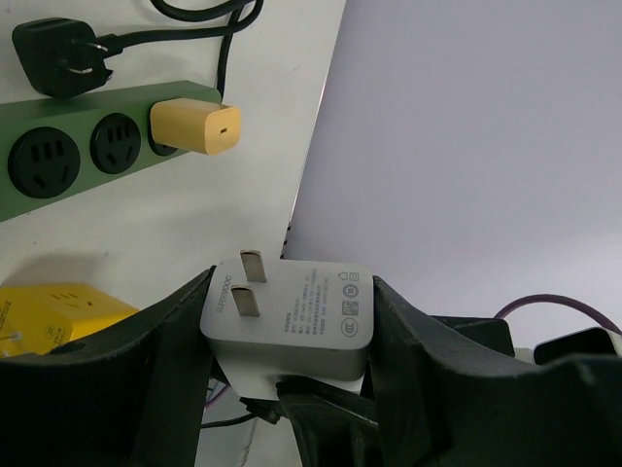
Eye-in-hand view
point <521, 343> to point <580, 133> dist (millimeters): 363
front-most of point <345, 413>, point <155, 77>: point <345, 413>
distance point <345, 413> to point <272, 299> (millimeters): 55
